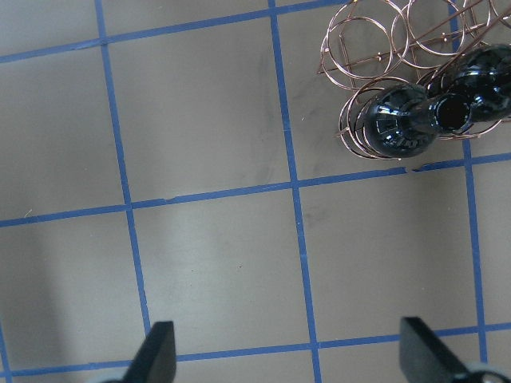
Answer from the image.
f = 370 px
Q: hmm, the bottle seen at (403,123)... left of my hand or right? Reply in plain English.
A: I'm going with right.
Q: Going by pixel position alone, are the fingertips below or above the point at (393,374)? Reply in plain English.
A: In the picture, the fingertips are above the point at (393,374).
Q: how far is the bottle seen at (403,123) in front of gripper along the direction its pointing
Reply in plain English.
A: 189 millimeters.
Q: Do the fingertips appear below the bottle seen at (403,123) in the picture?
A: Yes.
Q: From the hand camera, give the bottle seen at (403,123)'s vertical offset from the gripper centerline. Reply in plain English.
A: The bottle seen at (403,123) is 104 millimeters up.
